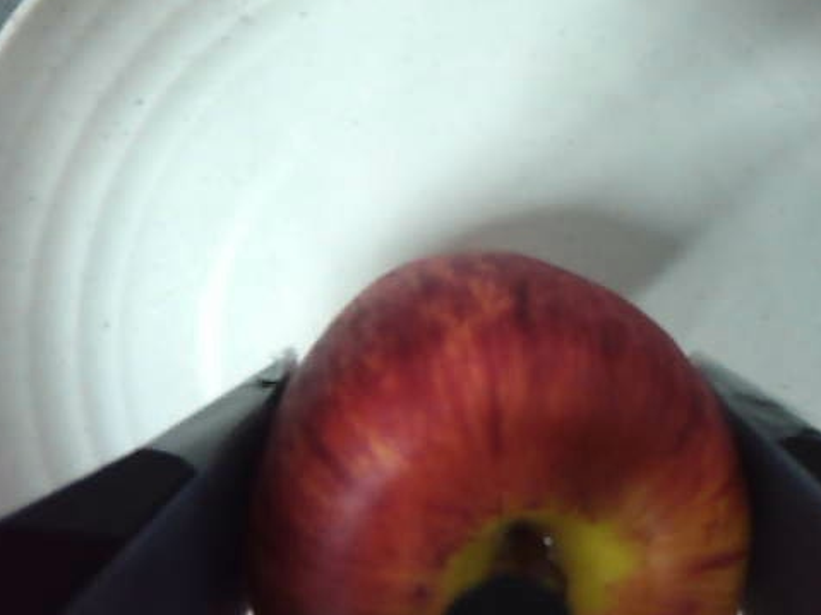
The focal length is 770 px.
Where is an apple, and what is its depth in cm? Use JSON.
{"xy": [491, 418], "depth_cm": 8.4}
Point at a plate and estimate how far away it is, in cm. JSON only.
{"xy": [631, 52], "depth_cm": 13.5}
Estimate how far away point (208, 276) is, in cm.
14.5
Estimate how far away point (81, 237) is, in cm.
13.8
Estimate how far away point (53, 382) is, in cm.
14.1
